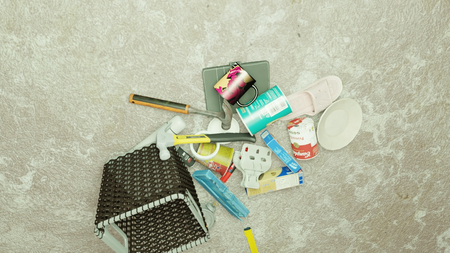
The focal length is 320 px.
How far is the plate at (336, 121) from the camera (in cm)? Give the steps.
Edge pixels: (339, 99), (339, 149)
Real size across the line of sight: about 17.0 cm
Apparent size = 149 - 99 = 50 px
Distance = focal length * real size / apparent size = 320 * 17.0 / 50 = 108.8 cm
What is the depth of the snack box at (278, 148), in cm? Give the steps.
Edge pixels: (262, 132), (298, 171)
Real size across the line of sight: about 17.7 cm
Apparent size = sqrt((298 - 262)^2 + (171 - 132)^2) = 53 px
Distance = focal length * real size / apparent size = 320 * 17.7 / 53 = 106.9 cm
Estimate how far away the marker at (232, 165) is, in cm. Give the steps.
Edge pixels: (240, 151), (223, 182)
Real size across the line of sight: about 12.3 cm
Apparent size = sqrt((240 - 223)^2 + (182 - 151)^2) = 35 px
Distance = focal length * real size / apparent size = 320 * 12.3 / 35 = 112.5 cm
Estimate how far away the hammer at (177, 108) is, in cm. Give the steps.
Edge pixels: (130, 94), (230, 124)
Real size across the line of sight: about 31.3 cm
Apparent size = sqrt((230 - 130)^2 + (124 - 94)^2) = 104 px
Distance = focal length * real size / apparent size = 320 * 31.3 / 104 = 96.3 cm
